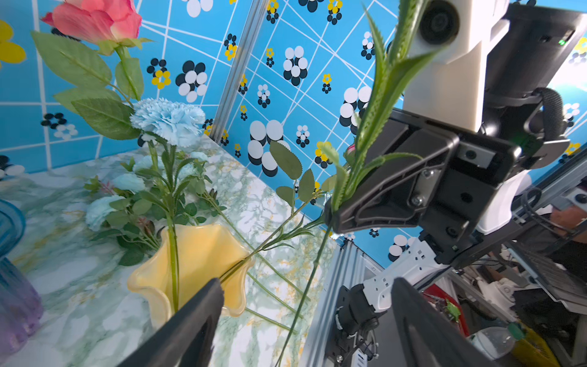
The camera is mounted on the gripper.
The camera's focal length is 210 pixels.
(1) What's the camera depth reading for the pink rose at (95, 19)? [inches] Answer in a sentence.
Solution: From the viewpoint of this photo, the pink rose at (95, 19) is 8.5 inches away.
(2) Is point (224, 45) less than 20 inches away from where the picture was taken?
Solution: No
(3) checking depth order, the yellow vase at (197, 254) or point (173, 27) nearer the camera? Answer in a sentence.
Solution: Checking the yellow vase at (197, 254) against point (173, 27), the one with less depth is the yellow vase at (197, 254).
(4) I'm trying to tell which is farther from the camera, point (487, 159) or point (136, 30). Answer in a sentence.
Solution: Of point (487, 159) and point (136, 30), the one sitting further away is point (136, 30).
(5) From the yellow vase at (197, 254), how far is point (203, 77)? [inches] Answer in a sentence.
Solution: The segment joining the yellow vase at (197, 254) and point (203, 77) has a length of 23.3 inches.
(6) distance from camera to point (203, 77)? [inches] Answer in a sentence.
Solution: From where the picture was taken, point (203, 77) is about 27.8 inches away.
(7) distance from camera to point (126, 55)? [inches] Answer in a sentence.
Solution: Measured from the camera, point (126, 55) is 10.1 inches away.
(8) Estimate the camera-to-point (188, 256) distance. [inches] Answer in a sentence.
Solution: Point (188, 256) has a depth from the camera of 13.1 inches.
